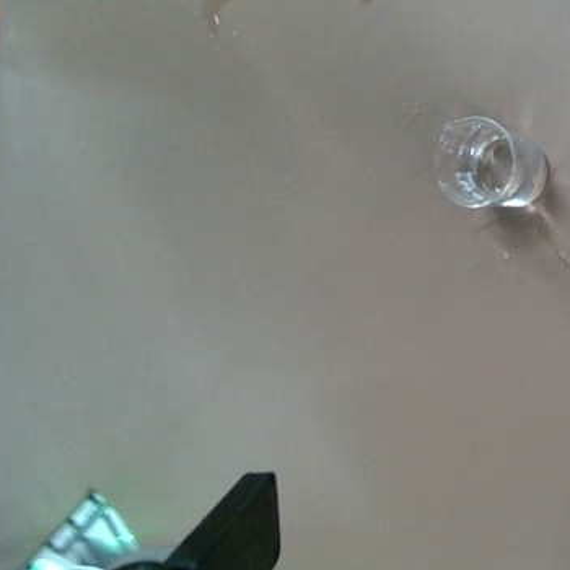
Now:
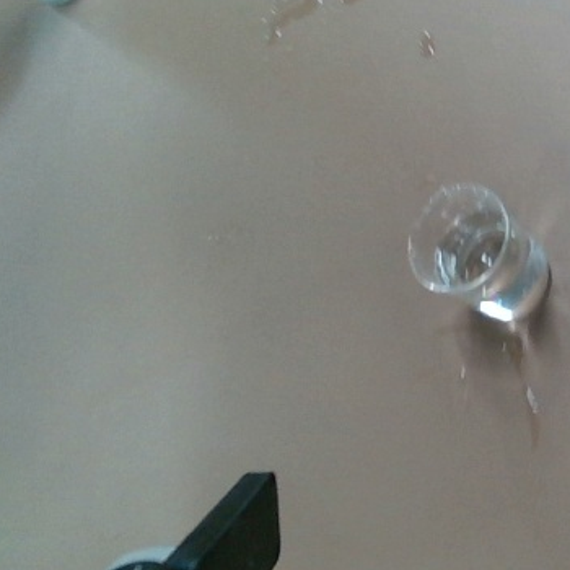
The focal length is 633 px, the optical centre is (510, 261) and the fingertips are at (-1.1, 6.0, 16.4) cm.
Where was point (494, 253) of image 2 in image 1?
[500, 159]
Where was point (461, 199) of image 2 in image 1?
[461, 129]
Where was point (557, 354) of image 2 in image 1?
out of view
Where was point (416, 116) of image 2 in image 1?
[381, 61]
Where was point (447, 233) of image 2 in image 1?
[461, 160]
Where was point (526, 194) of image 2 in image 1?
[503, 100]
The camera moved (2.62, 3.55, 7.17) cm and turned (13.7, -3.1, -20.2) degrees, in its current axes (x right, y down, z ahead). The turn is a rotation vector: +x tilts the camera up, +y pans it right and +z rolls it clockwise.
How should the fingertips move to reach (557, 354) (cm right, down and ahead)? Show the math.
Match in image 1: out of view, so can't triangulate
Estimated depth ≈ 29.5 cm
Right of the camera = (x - centre x) · depth / focal length = (557 - 510) · 29.5 / 633 = 2.2 cm
Down from the camera = (y - centre y) · depth / focal length = (354 - 261) · 29.5 / 633 = 4.3 cm
Offset = (right, down, depth) - fingertips = (2.2, 4.3, 29.5) - (-1.1, 6.0, 16.4) = (3.3, -1.7, 13.1) cm
Is that point where the fingertips would close? no
